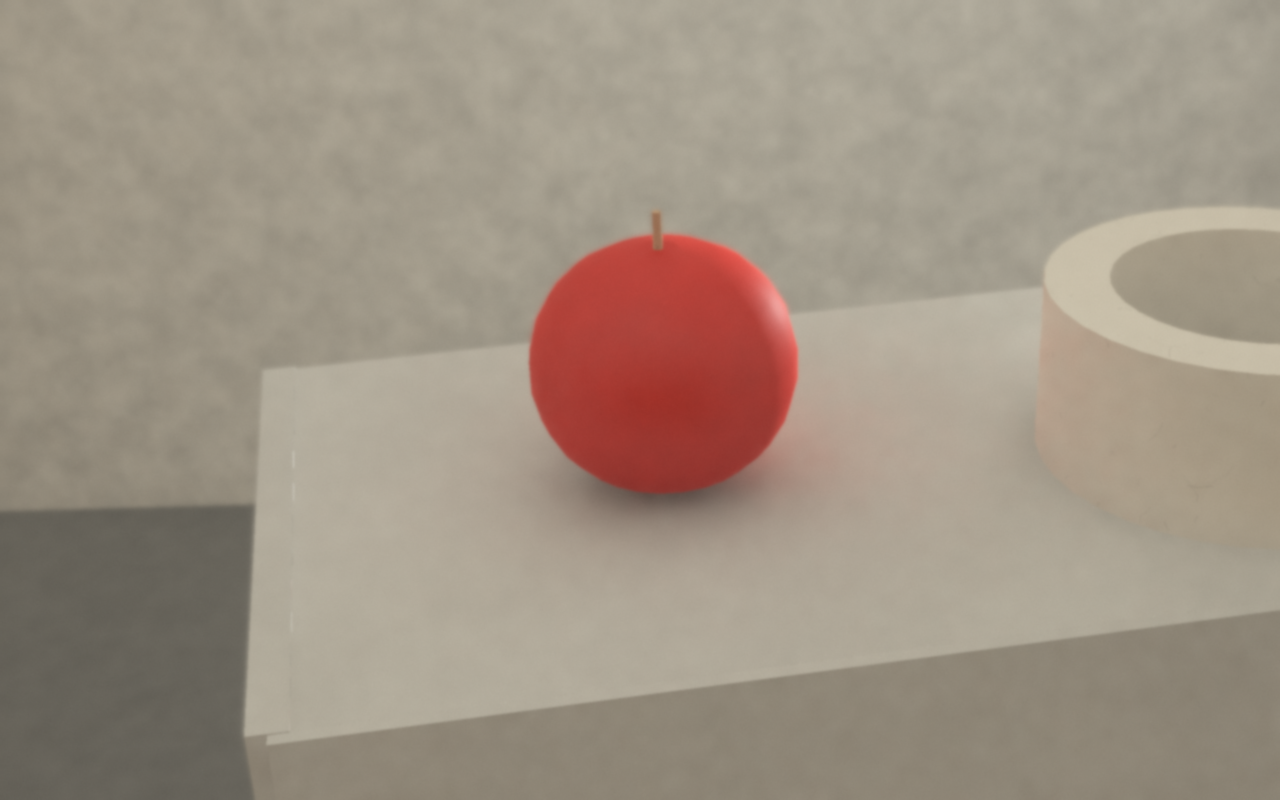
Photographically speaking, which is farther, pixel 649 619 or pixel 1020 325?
pixel 1020 325

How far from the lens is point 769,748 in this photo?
1.404 ft

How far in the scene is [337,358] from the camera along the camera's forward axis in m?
3.098

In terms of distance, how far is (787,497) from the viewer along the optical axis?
49.2 cm

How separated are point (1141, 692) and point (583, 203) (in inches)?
100.81

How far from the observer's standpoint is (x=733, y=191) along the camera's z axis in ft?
9.663

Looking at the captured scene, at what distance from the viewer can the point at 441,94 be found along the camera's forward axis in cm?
288.5

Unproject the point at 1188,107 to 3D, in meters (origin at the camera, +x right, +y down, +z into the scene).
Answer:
(0.850, -0.454, 2.863)

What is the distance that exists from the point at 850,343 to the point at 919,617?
0.153 metres

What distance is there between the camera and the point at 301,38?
285.1 cm

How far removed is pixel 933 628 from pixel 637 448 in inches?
3.42

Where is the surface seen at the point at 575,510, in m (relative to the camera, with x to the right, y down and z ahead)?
(-0.017, 0.029, 0.491)

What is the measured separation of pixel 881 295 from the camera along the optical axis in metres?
3.020

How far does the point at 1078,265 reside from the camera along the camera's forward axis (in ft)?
1.641

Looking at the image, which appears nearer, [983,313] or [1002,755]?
[1002,755]

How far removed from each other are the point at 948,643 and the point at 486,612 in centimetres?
11.1

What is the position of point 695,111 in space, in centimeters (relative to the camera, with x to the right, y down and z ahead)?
(8.7, -45.1, 288.7)

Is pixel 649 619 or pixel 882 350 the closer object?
pixel 649 619

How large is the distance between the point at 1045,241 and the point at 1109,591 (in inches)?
102.37

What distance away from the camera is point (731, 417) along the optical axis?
46.4cm

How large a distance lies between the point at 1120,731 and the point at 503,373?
0.219m
